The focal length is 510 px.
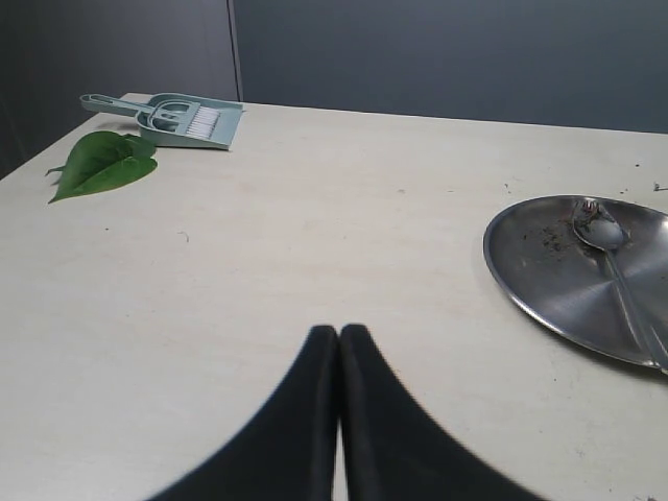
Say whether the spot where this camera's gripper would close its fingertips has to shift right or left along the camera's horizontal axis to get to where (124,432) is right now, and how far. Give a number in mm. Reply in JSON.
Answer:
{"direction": "left", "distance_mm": 119}

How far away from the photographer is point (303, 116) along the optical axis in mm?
681

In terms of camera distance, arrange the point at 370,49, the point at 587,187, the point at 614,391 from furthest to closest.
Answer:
the point at 370,49, the point at 587,187, the point at 614,391

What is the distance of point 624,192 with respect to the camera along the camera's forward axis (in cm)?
52.3

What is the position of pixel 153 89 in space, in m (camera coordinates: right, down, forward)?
(-0.394, -0.305, 1.143)

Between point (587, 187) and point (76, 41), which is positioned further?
point (76, 41)

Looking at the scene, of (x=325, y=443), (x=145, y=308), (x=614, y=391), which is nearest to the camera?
(x=325, y=443)

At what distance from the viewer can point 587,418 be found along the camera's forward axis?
1.001 feet

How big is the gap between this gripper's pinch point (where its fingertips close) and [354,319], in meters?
0.252

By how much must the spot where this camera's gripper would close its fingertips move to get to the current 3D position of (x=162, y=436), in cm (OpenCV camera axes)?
(-9.7, 8.6, 17.2)

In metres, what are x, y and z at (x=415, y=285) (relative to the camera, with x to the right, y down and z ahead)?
(0.066, 0.045, 0.402)

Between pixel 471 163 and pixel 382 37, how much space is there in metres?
0.421

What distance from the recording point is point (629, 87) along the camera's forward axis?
85.2cm

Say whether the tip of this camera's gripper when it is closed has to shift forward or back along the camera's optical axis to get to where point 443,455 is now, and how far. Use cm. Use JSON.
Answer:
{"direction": "back", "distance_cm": 5.2}

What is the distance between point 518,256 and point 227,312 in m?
0.237

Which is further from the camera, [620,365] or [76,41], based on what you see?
[76,41]

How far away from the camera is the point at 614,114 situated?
0.883 metres

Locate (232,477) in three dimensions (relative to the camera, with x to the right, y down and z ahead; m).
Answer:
(-0.012, 0.030, 0.062)

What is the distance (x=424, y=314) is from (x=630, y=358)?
0.131 meters

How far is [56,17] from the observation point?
108.7 cm

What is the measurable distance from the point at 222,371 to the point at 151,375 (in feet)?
0.145

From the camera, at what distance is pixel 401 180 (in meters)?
0.541

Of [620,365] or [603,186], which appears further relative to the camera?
[603,186]

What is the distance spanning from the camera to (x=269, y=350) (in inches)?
13.58

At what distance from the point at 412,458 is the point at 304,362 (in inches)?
1.30

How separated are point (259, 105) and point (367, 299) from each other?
1.353 ft

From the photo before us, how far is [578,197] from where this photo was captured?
47.6cm
